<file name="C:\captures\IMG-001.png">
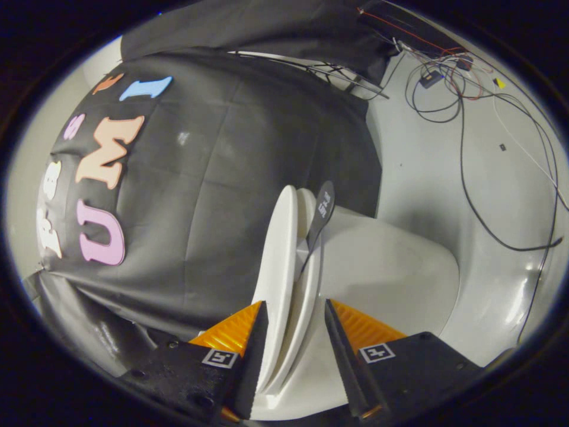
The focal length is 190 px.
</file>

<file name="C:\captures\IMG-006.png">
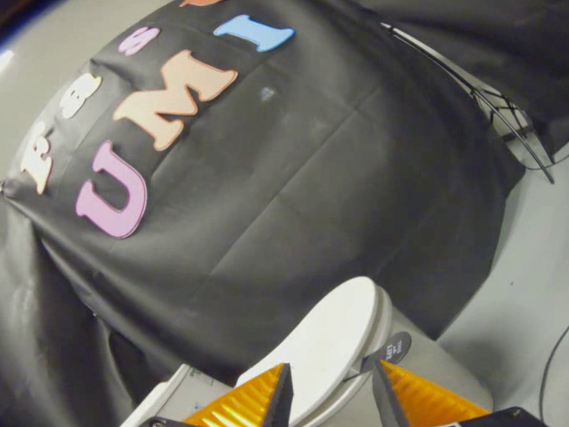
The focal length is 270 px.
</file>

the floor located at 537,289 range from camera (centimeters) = 31.6
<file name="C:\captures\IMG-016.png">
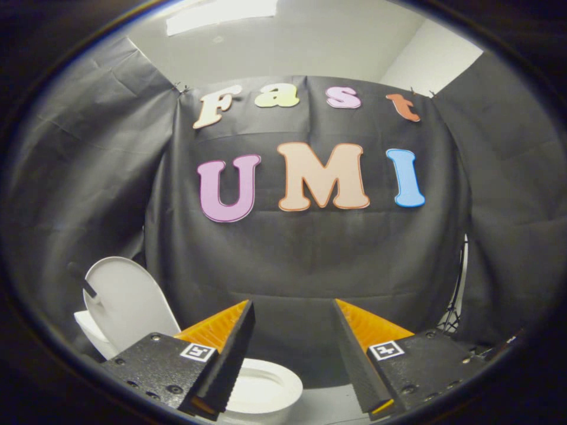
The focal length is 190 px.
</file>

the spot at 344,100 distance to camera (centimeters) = 74.1
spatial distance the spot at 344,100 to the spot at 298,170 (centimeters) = 52.0
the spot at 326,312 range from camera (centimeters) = 55.5
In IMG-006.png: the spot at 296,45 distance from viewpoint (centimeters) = 65.2
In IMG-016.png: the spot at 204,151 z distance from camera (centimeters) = 76.2
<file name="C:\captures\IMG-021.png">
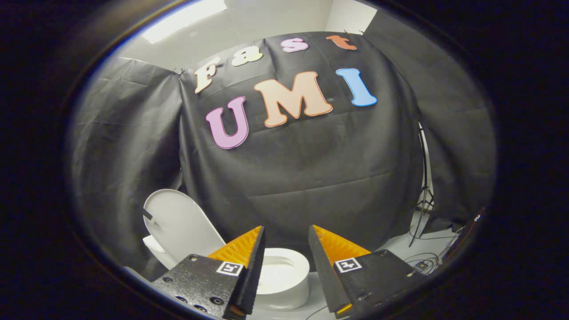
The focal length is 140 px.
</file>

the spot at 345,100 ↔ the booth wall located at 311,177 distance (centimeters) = 45.8
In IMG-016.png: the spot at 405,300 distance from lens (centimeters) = 52.8
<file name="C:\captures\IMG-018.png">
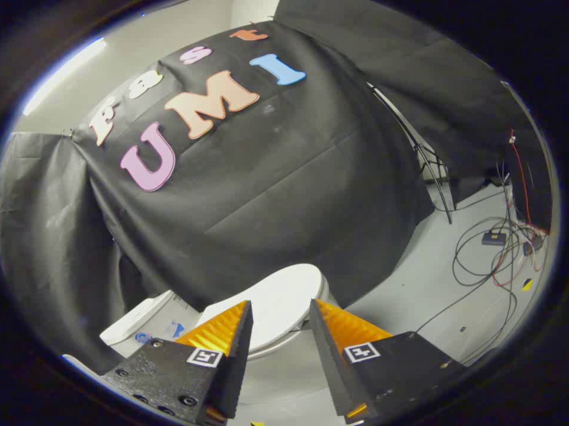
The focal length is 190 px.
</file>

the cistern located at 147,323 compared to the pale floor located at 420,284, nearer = cistern
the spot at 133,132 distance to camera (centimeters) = 61.5
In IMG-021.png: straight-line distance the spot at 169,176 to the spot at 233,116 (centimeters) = 56.4
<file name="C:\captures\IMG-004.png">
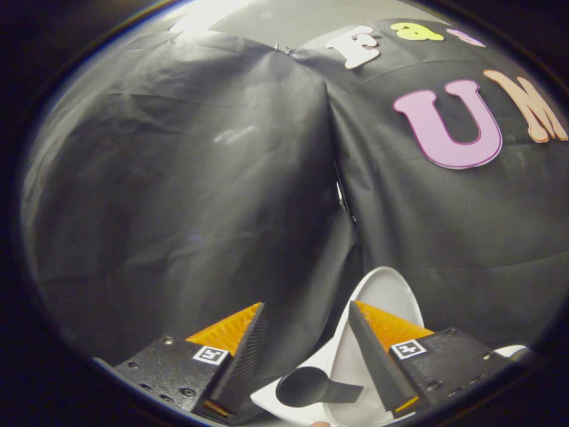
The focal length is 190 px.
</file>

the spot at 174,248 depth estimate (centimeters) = 27.1
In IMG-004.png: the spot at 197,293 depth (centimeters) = 26.0
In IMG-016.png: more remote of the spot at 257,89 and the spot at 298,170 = spot at 257,89
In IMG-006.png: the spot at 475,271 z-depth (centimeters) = 56.4
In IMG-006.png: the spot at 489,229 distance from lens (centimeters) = 58.8
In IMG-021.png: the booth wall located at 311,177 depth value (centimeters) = 62.6
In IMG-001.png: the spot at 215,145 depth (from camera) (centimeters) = 53.1
